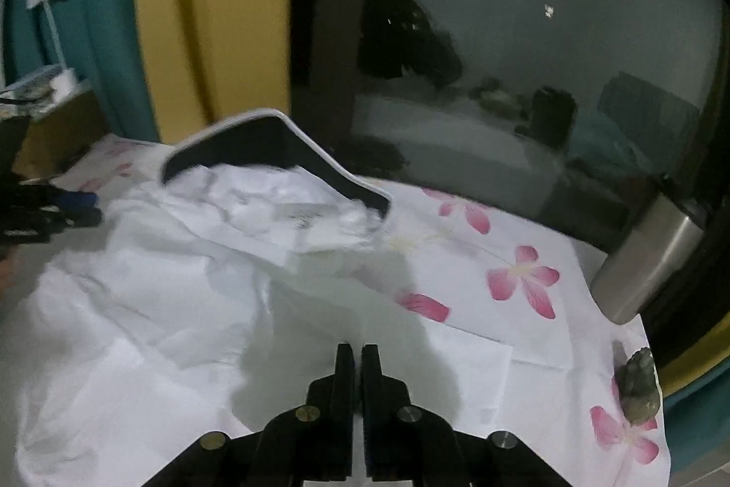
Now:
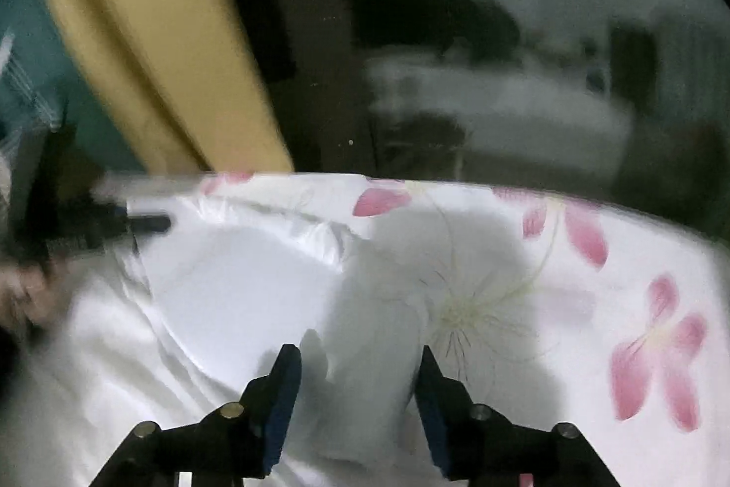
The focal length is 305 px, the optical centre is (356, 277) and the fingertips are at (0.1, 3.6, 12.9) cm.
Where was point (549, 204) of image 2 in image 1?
[457, 202]
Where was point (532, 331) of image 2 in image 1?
[440, 254]
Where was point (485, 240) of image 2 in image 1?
[412, 213]
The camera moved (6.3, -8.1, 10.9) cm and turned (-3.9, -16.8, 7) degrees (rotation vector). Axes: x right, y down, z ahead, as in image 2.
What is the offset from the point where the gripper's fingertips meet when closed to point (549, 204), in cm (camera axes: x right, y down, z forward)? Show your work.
Same point in image 1: (457, 202)
Lens distortion: noticeable, but triangulation still works here
Without the rotation = (457, 202) rotated by (3.9, 16.8, -7) degrees = (560, 146)
Parallax in y = 146 - 204 = -58 px
Pixels from centre = 146 - 277 = -131 px
Depth = (focal length * move down - pixels from centre * move ahead) / parallax = (305 * (-8.1) - (-131) * 10.9) / (-58) = (-2470.5 - (-1427.9)) / (-58) = -1042.6 / (-58) = 18.0 cm
Right of the camera ~ 13.7 cm
Down from the camera ~ -5.2 cm
Offset = (right, down, depth) - fingertips = (13.7, -5.2, 18.0) - (0.1, 3.6, 12.9) = (13.6, -8.8, 5.1) cm
Between the fingers? no
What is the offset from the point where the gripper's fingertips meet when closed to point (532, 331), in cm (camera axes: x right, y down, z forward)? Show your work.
Same point in image 1: (440, 254)
Lens distortion: too large to triangulate
Estimated depth ~ 13.4 cm
Right of the camera ~ 8.9 cm
Down from the camera ~ 2.7 cm
Offset = (right, down, depth) - fingertips = (8.9, 2.7, 13.4) - (0.1, 3.6, 12.9) = (8.8, -0.9, 0.5) cm
Between the fingers? no
